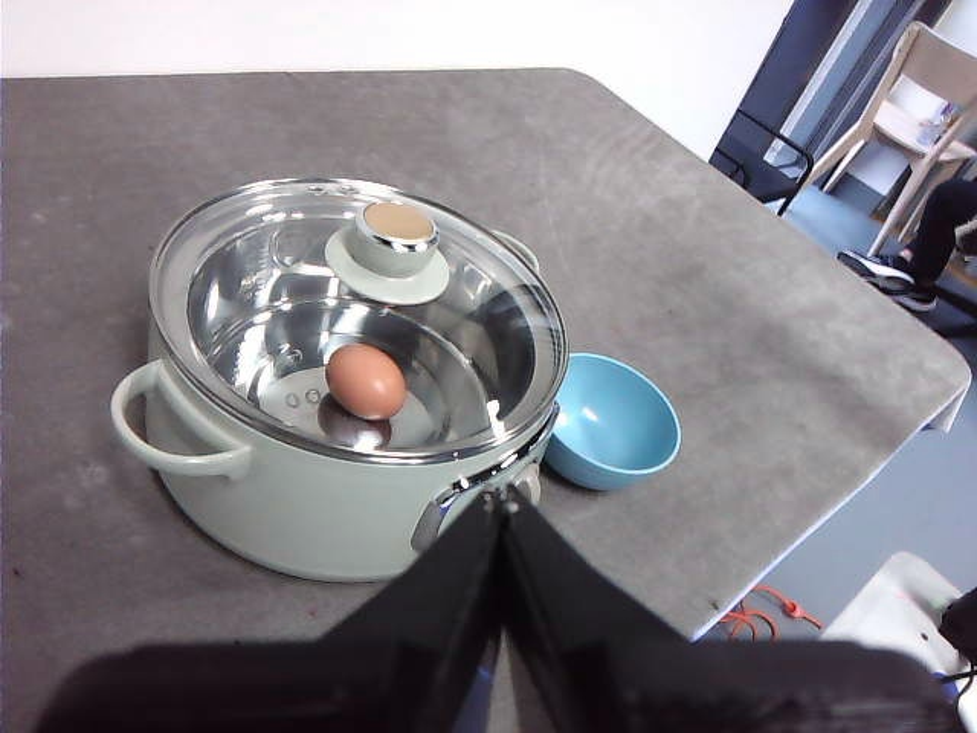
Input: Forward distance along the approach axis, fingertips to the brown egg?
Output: Around 29.6 cm.
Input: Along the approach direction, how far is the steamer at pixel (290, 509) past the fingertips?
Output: Around 19.9 cm.
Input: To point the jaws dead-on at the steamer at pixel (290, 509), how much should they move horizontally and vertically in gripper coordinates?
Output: Left by 10.7 cm; down by 11.9 cm.
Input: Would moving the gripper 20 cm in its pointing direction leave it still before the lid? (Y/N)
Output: Y.
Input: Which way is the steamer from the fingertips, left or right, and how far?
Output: Left by 10.7 cm.
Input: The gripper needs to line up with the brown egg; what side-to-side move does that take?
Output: Left by 8.5 cm.
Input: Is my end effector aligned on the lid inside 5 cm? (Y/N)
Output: N.
